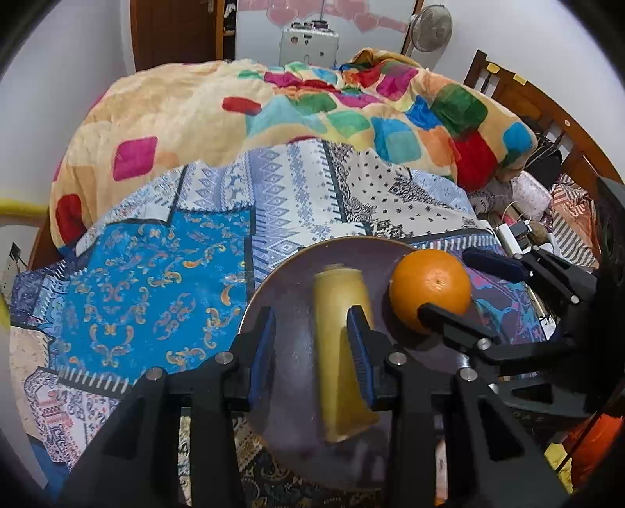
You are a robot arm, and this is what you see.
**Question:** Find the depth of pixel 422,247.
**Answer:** 22.5 cm

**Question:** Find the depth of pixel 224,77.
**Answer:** 50.9 cm

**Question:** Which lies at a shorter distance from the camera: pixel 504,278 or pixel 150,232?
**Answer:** Pixel 504,278

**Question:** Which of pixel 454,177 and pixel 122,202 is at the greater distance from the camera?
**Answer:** Pixel 454,177

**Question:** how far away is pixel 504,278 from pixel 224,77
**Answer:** 74.5 cm

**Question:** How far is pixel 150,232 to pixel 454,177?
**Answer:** 57.9 cm

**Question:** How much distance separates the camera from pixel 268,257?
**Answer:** 19.9 cm

